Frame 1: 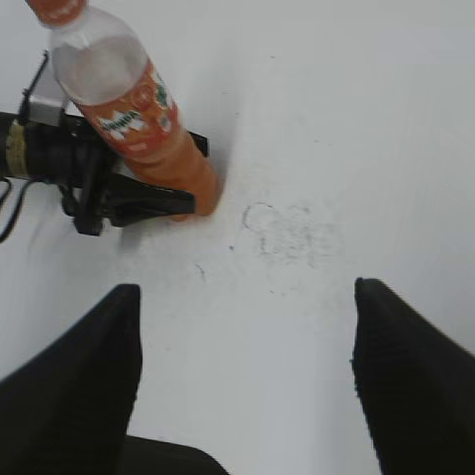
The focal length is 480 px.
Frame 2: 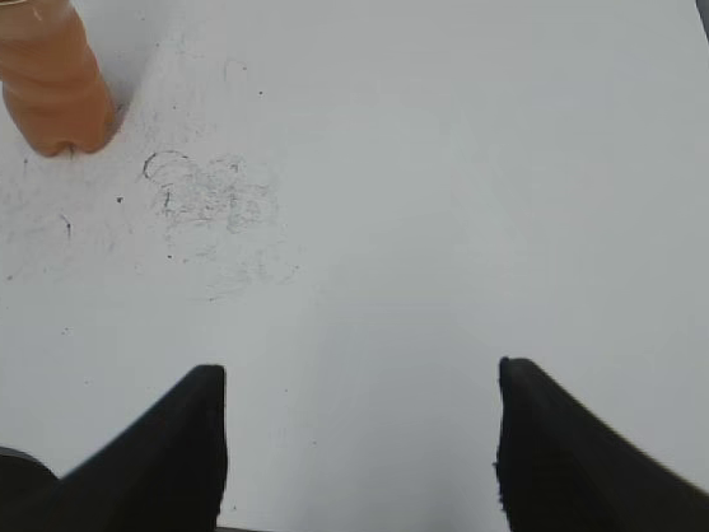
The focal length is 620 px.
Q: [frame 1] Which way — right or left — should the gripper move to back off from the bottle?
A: Right
